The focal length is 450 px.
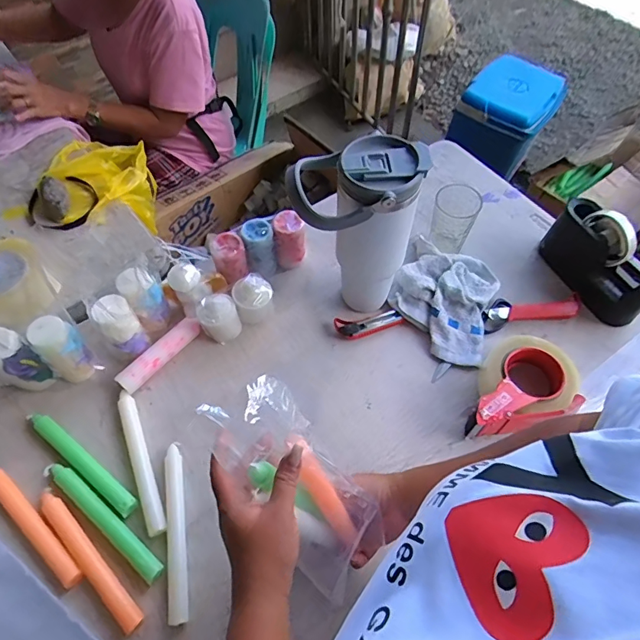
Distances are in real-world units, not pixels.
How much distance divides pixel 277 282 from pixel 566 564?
615 mm

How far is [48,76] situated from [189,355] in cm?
152.0

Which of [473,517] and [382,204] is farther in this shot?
[382,204]

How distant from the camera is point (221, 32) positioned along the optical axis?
49.37 inches

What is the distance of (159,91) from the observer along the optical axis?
102.4 centimetres

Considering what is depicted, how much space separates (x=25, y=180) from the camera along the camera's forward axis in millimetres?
884

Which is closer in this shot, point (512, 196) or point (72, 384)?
point (72, 384)

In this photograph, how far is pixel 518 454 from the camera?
10.80 inches

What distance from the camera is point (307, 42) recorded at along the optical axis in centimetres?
227.2

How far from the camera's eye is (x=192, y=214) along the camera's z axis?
111.7 cm

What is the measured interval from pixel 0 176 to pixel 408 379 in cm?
88.2

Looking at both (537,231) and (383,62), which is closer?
(537,231)

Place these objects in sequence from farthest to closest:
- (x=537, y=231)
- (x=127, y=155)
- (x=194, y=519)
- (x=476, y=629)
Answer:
1. (x=127, y=155)
2. (x=537, y=231)
3. (x=194, y=519)
4. (x=476, y=629)

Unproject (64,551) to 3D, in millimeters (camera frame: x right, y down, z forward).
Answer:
(-310, 280, 542)

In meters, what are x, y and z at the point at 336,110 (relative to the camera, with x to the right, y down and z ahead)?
(0.080, -1.003, 2.140)

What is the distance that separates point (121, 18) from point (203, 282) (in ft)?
2.30

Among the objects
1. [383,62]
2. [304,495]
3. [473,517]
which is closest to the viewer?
[473,517]

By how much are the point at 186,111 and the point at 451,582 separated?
1.11 meters

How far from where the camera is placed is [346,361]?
687mm

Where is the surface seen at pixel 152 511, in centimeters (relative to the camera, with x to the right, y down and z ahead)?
(-21.0, 24.0, 56.1)

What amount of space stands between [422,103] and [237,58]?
1288 mm

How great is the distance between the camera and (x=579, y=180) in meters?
1.46

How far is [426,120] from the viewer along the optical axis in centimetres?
215.5
